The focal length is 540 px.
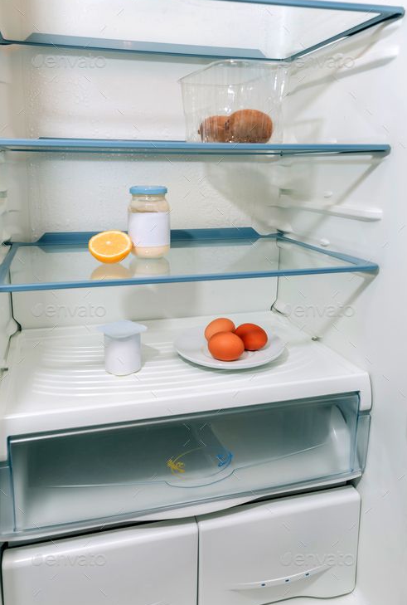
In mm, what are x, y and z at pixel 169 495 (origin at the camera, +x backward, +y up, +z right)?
(-1160, -416, -73)

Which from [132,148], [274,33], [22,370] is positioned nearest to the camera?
[132,148]

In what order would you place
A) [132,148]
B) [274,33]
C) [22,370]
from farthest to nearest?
1. [274,33]
2. [22,370]
3. [132,148]

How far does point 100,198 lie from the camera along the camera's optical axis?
148 cm

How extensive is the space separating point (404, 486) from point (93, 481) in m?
0.65

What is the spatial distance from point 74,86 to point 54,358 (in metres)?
0.71

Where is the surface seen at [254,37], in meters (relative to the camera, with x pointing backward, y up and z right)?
(-1.52, 0.75, 0.14)

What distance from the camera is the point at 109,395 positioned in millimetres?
1121

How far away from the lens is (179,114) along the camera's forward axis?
149 centimetres

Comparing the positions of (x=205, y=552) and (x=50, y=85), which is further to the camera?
(x=50, y=85)

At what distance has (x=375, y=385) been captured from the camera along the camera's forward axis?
123 centimetres

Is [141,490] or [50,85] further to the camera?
[50,85]

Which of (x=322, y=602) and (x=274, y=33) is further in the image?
(x=274, y=33)

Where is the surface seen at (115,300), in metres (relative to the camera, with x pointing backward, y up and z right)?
(-1.53, 0.00, -0.25)

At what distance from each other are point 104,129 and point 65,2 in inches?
12.5

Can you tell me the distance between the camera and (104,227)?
4.93 ft

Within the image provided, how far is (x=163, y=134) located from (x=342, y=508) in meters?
1.07

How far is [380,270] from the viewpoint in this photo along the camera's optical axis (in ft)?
3.91

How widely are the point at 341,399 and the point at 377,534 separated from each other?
1.02 ft

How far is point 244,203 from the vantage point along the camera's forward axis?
5.29 feet

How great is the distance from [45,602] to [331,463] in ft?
2.26

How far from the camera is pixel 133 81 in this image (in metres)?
1.44

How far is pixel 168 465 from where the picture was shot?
3.93 ft
